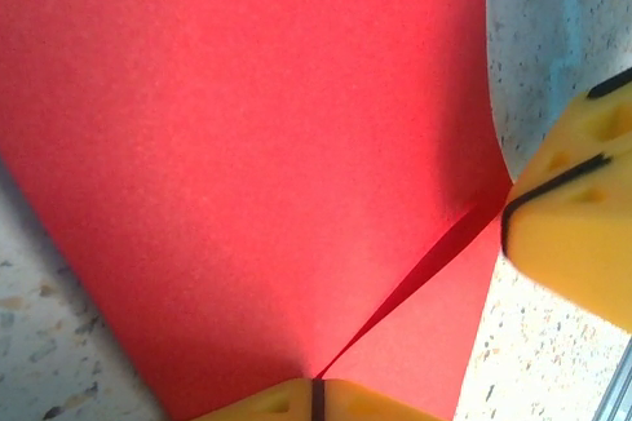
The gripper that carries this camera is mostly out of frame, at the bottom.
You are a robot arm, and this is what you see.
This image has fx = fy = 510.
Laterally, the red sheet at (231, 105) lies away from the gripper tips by 13 millimetres to the left.
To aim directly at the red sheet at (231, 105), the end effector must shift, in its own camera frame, up.
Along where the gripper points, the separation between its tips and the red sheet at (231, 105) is 6 millimetres.
